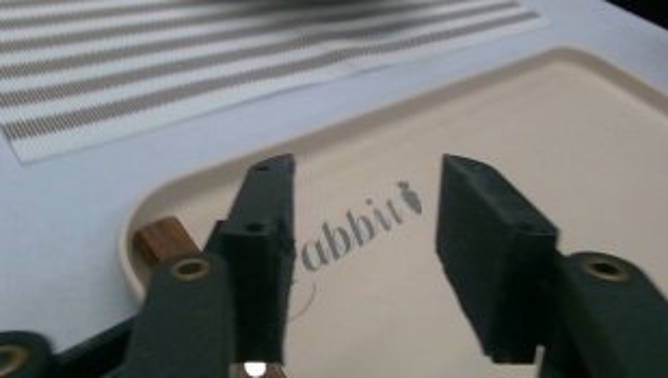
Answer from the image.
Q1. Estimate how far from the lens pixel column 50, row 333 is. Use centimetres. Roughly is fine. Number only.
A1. 14

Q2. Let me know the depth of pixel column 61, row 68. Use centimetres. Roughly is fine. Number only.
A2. 22

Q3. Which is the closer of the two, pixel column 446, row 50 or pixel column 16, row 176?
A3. pixel column 16, row 176

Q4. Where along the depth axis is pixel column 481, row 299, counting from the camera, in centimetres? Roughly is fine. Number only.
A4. 9

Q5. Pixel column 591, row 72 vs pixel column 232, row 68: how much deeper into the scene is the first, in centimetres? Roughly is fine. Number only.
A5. 11

